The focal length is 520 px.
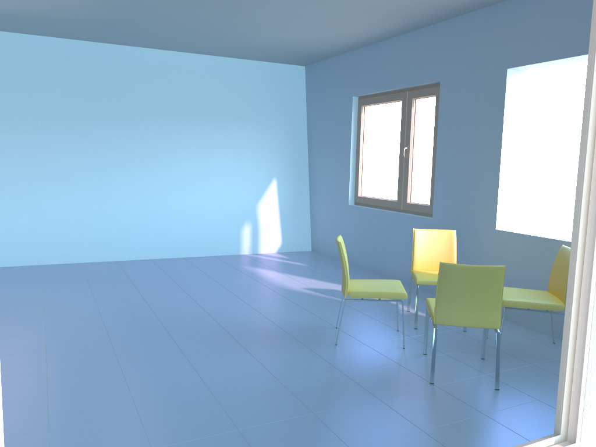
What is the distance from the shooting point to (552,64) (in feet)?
12.5

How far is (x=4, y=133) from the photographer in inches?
215

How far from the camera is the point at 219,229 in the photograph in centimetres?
651

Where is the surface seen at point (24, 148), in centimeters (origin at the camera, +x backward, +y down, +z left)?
(-554, -80, 293)

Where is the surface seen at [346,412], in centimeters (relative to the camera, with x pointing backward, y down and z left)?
(-255, 93, -24)

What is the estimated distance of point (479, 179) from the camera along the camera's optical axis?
432 centimetres

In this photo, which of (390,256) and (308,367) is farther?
(390,256)

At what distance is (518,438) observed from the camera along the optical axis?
92.4 inches

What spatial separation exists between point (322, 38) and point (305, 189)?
221cm

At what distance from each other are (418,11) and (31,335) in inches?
154

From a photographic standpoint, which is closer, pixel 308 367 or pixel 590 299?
pixel 590 299

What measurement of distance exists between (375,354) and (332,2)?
2766 mm

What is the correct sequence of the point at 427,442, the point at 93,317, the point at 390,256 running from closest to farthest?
the point at 427,442
the point at 93,317
the point at 390,256

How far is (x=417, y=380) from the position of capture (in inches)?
116

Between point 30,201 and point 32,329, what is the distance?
246 centimetres

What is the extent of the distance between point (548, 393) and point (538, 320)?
112cm

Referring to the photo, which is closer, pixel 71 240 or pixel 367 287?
pixel 367 287

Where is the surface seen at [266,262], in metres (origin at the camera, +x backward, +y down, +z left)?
(-6.17, 0.47, 0.38)

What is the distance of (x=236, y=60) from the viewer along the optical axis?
661cm

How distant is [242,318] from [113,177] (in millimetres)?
2859

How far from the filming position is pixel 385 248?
18.2 feet

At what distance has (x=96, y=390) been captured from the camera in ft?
8.94

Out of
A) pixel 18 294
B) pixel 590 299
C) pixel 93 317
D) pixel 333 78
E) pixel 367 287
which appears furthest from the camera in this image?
pixel 333 78
